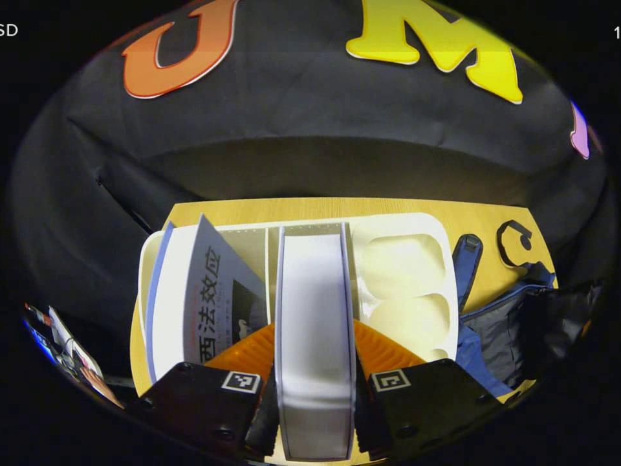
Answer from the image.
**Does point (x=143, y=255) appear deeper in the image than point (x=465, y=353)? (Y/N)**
N.

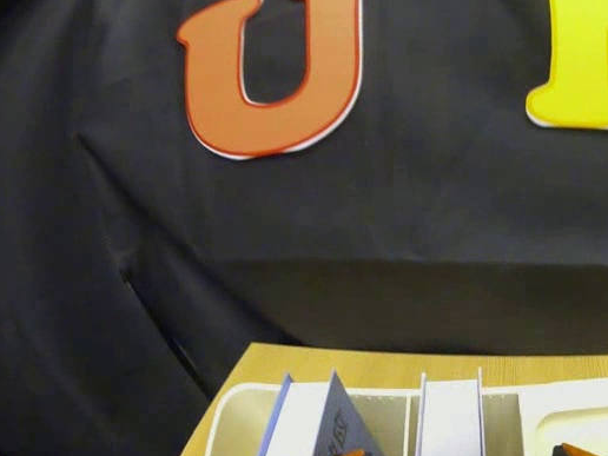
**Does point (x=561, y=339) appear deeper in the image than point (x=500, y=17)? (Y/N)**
Y.

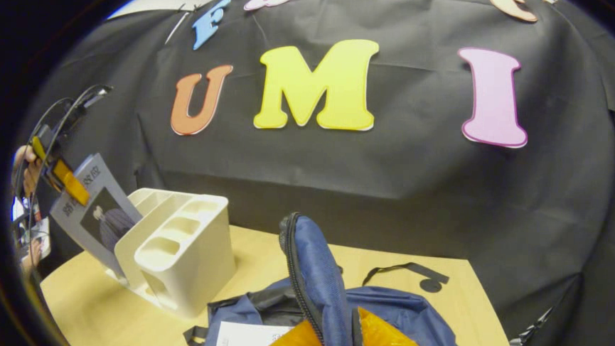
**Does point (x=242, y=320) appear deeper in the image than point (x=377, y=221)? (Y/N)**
N.

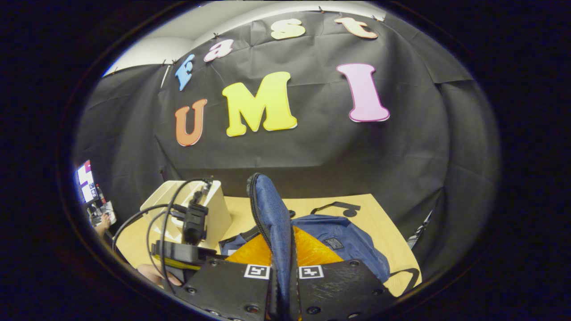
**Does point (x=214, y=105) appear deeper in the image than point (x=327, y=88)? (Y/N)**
Y.

